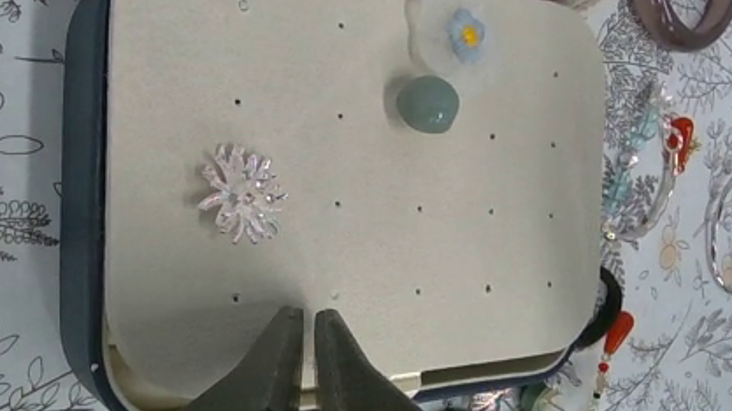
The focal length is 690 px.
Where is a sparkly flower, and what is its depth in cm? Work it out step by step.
Location: (244, 195)
Opposite edges: (239, 243), (243, 147)
Span in the image = sqrt((243 - 239)^2 + (243 - 147)^2) = 96 px
True span ≈ 2.0 cm
Distance = focal length * true span / span in the image = 690 * 2.0 / 96 = 14.4 cm
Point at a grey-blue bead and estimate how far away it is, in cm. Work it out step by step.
Location: (427, 102)
Opposite edges: (395, 104), (459, 104)
Span in the image = 459 - 395 = 64 px
True span ≈ 1.5 cm
Distance = focal length * true span / span in the image = 690 * 1.5 / 64 = 16.2 cm
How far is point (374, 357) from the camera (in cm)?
16.6
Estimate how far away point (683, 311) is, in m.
0.32
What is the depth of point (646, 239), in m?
0.29
